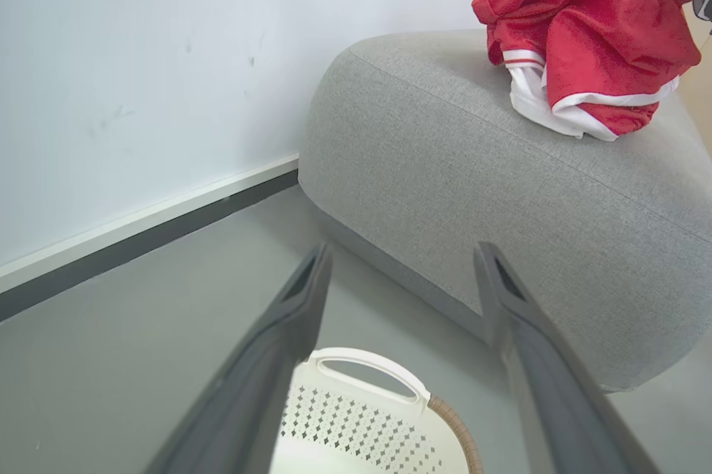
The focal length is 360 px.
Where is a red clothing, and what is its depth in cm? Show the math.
Position in the image: (590, 36)
Edges: (487, 52), (699, 52)
Apparent size = 699 − 487 = 212 px
Real size ≈ 21.5 cm
Depth = focal length × real size / apparent size = 360 × 21.5 / 212 = 36.5 cm
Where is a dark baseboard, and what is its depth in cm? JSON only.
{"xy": [117, 252], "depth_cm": 44.7}
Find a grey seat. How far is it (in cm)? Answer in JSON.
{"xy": [516, 182], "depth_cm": 38.4}
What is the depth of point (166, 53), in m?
0.385
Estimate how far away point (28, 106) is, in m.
0.304
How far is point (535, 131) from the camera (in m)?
0.385
